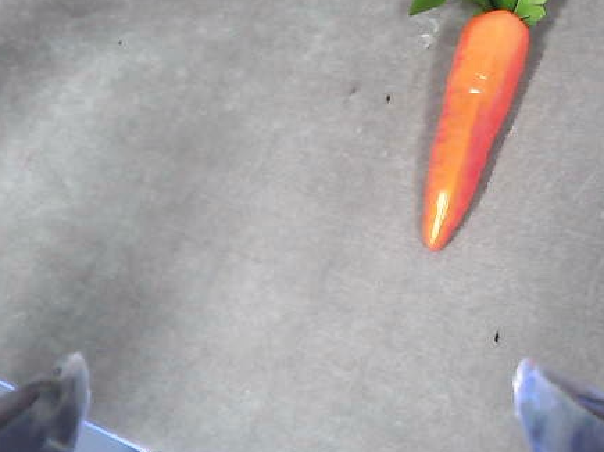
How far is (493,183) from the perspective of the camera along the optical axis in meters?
0.361

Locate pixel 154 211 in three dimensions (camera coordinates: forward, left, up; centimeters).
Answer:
(41.4, 9.7, 1.0)

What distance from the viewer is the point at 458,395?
1.059 feet

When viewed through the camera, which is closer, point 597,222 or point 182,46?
point 597,222

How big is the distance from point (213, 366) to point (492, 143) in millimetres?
210

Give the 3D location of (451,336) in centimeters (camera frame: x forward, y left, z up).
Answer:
(33.5, -8.1, -6.0)

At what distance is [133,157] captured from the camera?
435 mm

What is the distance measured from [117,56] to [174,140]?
0.312 feet

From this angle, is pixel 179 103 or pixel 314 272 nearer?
pixel 314 272

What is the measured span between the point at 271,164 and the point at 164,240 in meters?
0.085

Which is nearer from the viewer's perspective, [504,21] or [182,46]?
[504,21]

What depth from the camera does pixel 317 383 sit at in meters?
0.345

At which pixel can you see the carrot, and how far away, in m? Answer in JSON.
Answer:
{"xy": [475, 122], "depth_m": 0.349}

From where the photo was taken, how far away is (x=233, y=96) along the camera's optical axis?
0.433 metres

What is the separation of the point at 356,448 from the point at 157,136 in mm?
247

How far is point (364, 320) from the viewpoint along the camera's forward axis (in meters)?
0.351

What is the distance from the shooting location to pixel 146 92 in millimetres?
454

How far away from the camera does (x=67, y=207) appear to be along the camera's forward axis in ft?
1.427
